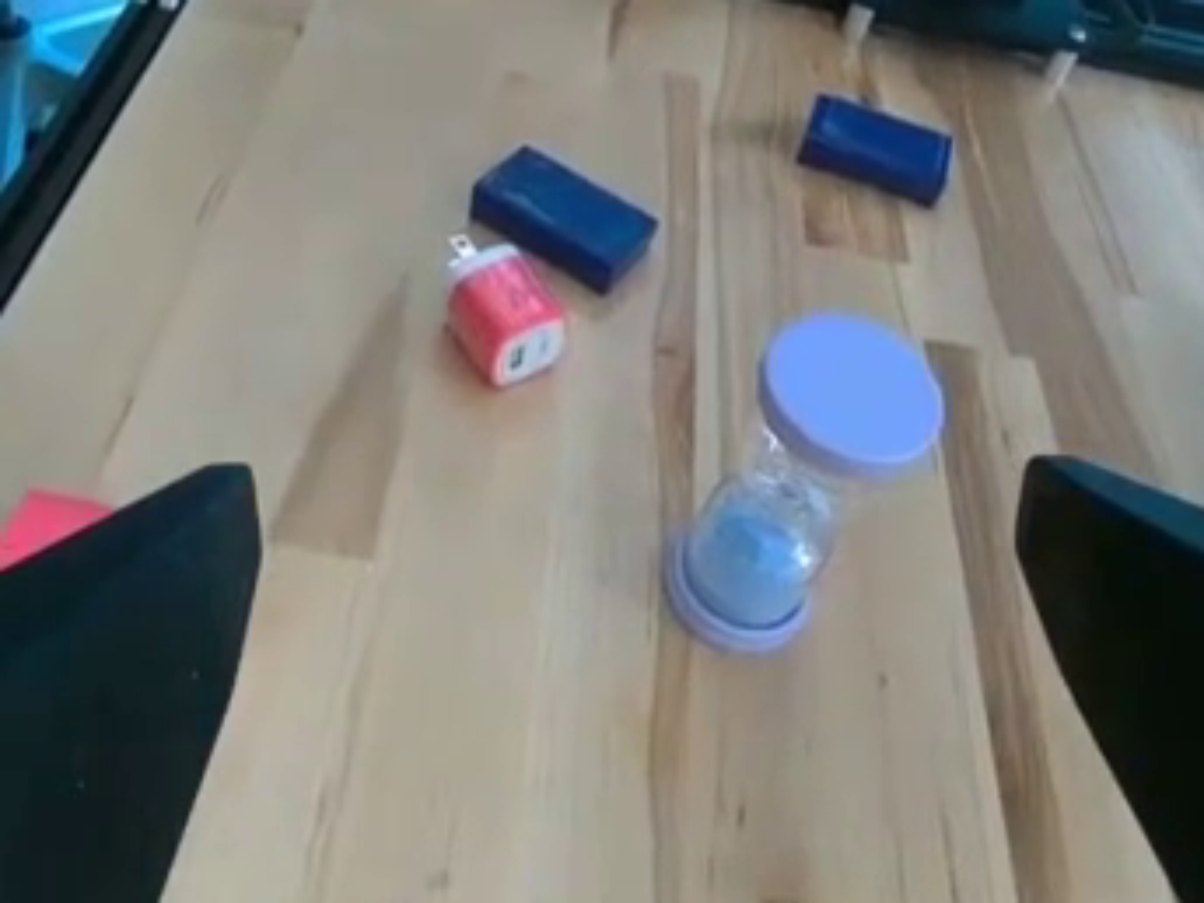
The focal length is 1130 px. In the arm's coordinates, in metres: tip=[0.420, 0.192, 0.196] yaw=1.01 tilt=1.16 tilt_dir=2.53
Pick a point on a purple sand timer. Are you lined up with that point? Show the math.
Purple sand timer: pixel (848, 383)
Spot straight below the gripper: below the image
Offset right in the image ≈ 0.071 m
Offset up in the image ≈ 0.115 m
Image right, in the arm's axes = (cos(yaw), sin(yaw)) = (cos(1.01), sin(1.01)) = (0.532, 0.847)
Image up, in the arm's axes = (-sin(yaw), cos(yaw)) = (-0.847, 0.532)
Move = offset right · image right + offset up · image up = 0.071 · (0.532, 0.847) + 0.115 · (-0.847, 0.532) = (-0.060, 0.121) m
New position = tip + move = (0.420, 0.192) + (-0.060, 0.121) = (0.360, 0.313) m
Length of the move = √((-0.060)² + 0.121²) = 0.135 m
Lined up (within 0.02 m)? 0.135 ≥ 0.02, so no
